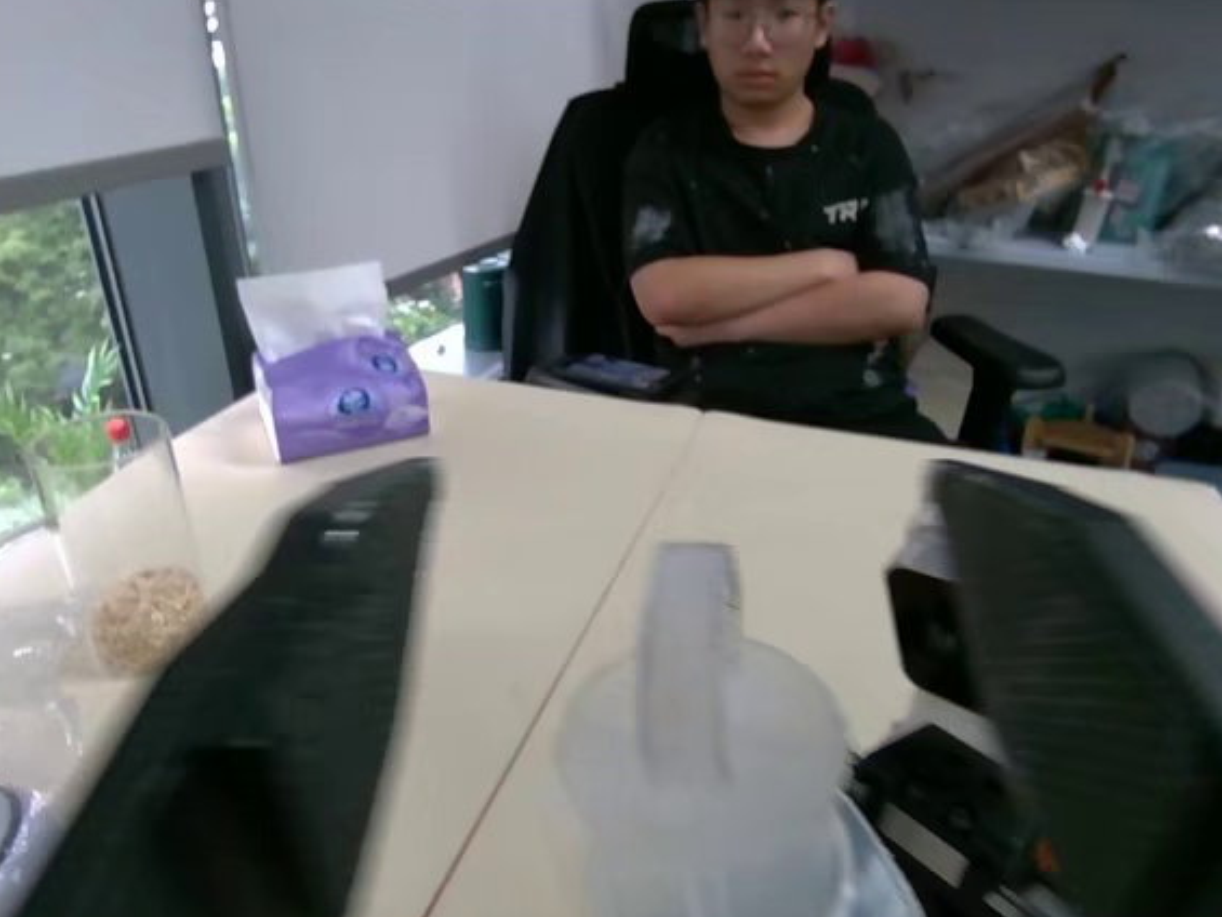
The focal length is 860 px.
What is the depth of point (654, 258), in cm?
113.5
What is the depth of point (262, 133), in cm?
87.5
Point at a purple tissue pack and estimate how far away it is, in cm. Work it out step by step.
Pixel: (344, 394)
Edge pixels: (260, 410), (423, 379)
Size in pixels = √((423 - 260)² + (410 - 379)²) = 166 px
Physical size ≈ 12.1 cm
Depth = focal length · physical size / size in pixels = 860 · 12.1 / 166 = 62.7 cm
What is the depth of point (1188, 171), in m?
1.391
